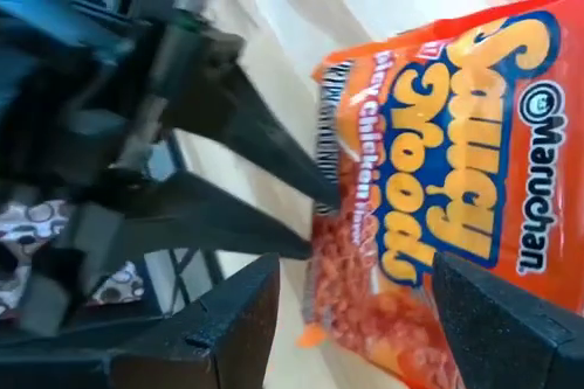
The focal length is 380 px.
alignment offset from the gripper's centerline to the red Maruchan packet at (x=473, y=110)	right by 3 centimetres and up by 4 centimetres
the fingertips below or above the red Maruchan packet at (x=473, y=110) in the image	below
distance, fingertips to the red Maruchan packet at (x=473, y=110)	6 centimetres
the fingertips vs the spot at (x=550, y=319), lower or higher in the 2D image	higher
